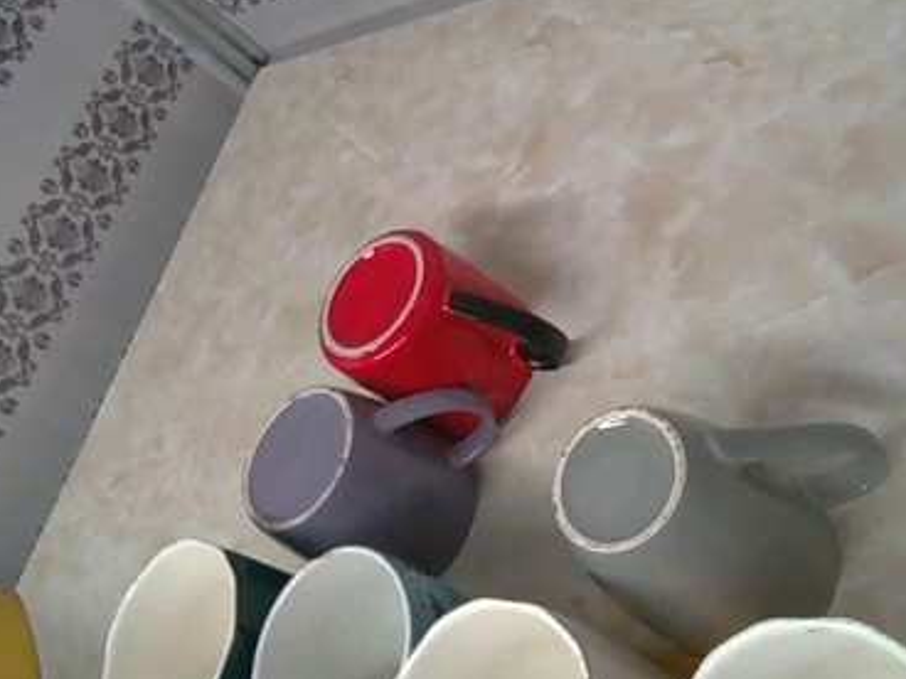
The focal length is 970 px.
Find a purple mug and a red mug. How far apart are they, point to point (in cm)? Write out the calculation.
Purple mug: at (348, 468), depth: about 43.8 cm
Red mug: at (412, 323), depth: about 46.4 cm
Offset in the image plane: about 7.0 cm
Depth offset = 46.4 - 43.8 = 2.6 cm
Distance = sqrt(offset in the image plane^2 + depth offset^2) = sqrt(7.0^2 + 2.6^2) = 7.5 cm
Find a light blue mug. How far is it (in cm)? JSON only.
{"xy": [353, 616], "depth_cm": 39.2}
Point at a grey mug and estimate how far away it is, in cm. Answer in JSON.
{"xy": [693, 517], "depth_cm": 31.3}
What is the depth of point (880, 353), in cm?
40.4
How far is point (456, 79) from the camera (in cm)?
70.4
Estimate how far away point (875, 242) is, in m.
0.432
